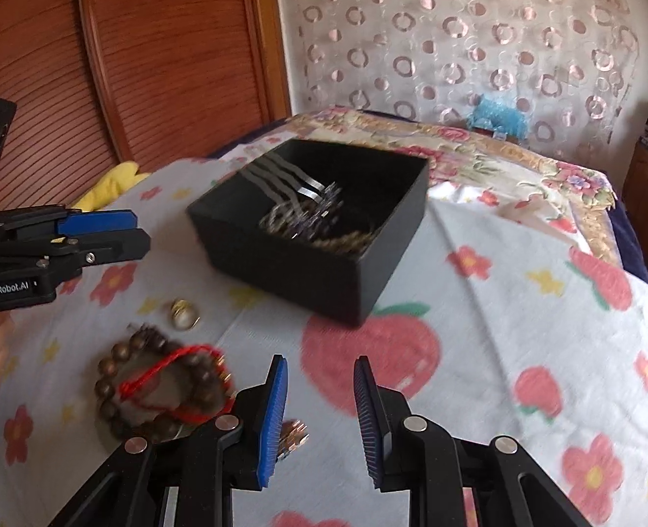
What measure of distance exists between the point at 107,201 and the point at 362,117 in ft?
3.656

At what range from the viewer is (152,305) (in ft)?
0.664

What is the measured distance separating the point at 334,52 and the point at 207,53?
1.217m

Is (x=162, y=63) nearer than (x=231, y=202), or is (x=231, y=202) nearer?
(x=231, y=202)

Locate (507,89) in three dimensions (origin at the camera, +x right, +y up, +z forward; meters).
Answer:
(1.108, 1.091, 1.379)

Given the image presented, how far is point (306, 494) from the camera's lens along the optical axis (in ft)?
0.351

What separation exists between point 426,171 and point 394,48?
6.316ft

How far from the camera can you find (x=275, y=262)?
16.9cm

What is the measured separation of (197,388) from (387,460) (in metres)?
0.115

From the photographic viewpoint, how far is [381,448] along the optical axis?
66mm

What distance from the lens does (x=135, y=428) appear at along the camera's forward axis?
12.1 cm

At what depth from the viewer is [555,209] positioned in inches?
22.42

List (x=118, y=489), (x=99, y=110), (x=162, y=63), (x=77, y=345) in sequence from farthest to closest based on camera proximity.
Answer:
(x=162, y=63)
(x=99, y=110)
(x=77, y=345)
(x=118, y=489)

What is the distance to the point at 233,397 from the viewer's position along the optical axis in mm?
143

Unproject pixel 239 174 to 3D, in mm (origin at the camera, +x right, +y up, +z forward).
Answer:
(-64, 68, 219)

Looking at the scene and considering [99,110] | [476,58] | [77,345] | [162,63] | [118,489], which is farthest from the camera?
[476,58]

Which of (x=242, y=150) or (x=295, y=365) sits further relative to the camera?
(x=242, y=150)

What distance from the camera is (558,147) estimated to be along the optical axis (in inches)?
53.10

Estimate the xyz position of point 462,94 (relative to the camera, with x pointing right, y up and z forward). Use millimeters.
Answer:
(863, 1085, 1552)

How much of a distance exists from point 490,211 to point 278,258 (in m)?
0.741

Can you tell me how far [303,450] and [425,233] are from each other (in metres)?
0.181

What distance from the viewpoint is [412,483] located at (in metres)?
0.056
